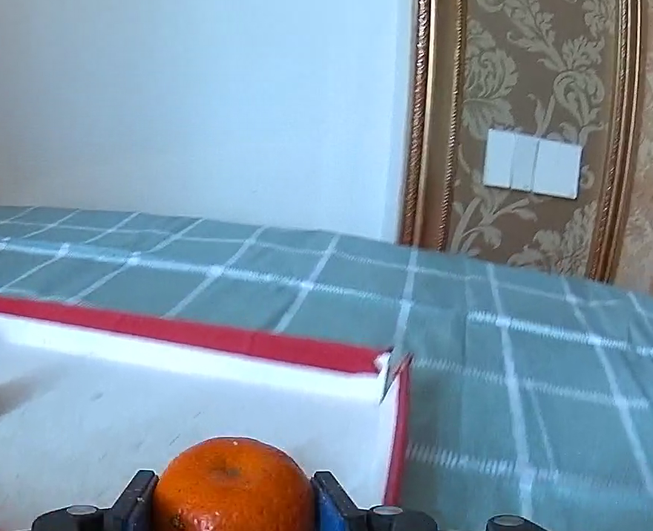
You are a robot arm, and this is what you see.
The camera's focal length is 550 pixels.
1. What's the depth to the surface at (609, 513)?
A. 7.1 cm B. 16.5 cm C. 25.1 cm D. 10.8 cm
C
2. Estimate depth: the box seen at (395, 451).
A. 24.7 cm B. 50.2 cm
A
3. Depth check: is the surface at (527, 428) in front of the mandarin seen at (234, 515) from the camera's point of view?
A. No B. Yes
A
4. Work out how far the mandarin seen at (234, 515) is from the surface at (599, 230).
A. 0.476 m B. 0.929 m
B
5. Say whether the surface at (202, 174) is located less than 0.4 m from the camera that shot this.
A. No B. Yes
A
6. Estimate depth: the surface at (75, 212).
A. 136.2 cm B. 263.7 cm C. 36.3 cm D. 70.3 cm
D
